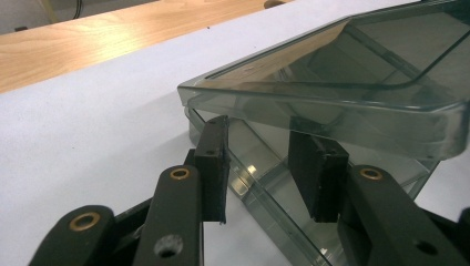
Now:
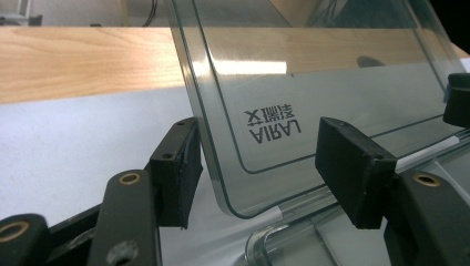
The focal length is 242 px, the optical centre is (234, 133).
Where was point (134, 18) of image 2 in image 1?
[61, 11]
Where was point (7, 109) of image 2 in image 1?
[17, 92]
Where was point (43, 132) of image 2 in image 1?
[48, 100]
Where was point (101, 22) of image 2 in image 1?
[26, 24]
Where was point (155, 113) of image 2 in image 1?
[117, 73]
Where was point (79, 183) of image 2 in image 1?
[84, 122]
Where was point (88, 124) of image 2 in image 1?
[75, 90]
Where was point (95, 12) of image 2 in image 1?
[15, 14]
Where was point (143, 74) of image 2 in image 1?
[98, 53]
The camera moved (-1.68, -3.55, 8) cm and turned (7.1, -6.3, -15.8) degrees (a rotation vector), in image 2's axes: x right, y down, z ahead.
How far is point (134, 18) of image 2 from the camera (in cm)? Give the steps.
In image 1: (61, 11)
Lens distortion: small
Corrected for the turn = (61, 11) rotated by (-7.1, 6.3, 15.8) degrees = (137, 19)
Shift in x = 137 − 134 = 3 px, too small to triangulate
Estimated depth ≈ 128.5 cm
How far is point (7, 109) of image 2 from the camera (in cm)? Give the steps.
In image 1: (17, 92)
Lens distortion: small
Corrected for the turn = (17, 92) rotated by (-7.1, 6.3, 15.8) degrees = (78, 76)
Shift in x = 78 − 7 = 71 px
Pixels from centre = 78 − 234 = -156 px
Depth = (focal length × move right − pixels from centre × move ahead) / shift = (242 × (-1.68) − (-156) × 8) / 71 = (-406.56 − (-1248)) / 71 = 841.44 / 71 = 11.9 cm
